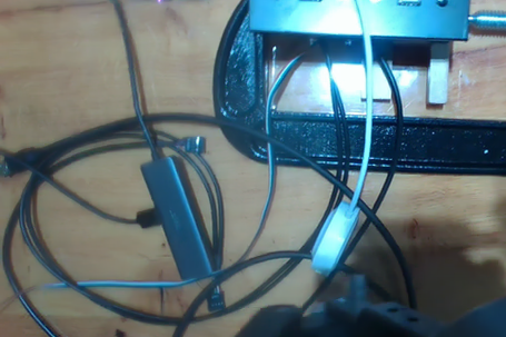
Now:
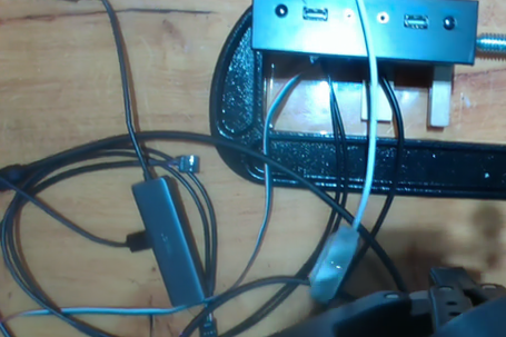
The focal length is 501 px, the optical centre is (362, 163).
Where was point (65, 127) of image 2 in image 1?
[76, 111]
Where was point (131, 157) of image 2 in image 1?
[140, 139]
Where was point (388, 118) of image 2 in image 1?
[388, 97]
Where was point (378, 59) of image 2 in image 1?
[373, 37]
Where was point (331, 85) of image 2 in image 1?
[331, 65]
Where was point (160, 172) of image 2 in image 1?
[168, 153]
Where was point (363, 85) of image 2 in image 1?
[362, 64]
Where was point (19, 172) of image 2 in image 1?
[35, 155]
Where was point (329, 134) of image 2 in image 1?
[330, 113]
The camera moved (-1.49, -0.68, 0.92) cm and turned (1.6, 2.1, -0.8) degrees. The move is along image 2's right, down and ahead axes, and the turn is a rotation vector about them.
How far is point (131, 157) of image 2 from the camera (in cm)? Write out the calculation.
Match in image 1: (140, 139)
Lens distortion: small
With the camera's turn undone = (140, 139) rotated by (-1.6, -2.1, 0.8) degrees = (118, 149)
Parallax in x = 118 - 131 = -13 px
Pixels from centre = 118 - 362 = -244 px
Depth = (focal length * move right - pixels from centre * move ahead) / parallax = (501 * (-1.49) - (-244) * 0.92) / (-13) = (-746.49 - (-224.48)) / (-13) = -522.01 / (-13) = 40.2 cm
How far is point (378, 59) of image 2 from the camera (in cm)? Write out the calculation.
Match in image 1: (373, 37)
Lens distortion: small
With the camera's turn undone = (373, 37) rotated by (-1.6, -2.1, 0.8) degrees = (356, 52)
Parallax in x = 356 - 378 = -22 px
Pixels from centre = 356 - 362 = -6 px
Depth = (focal length * move right - pixels from centre * move ahead) / parallax = (501 * (-1.49) - (-6) * 0.92) / (-22) = (-746.49 - (-5.52)) / (-22) = -740.97 / (-22) = 33.7 cm
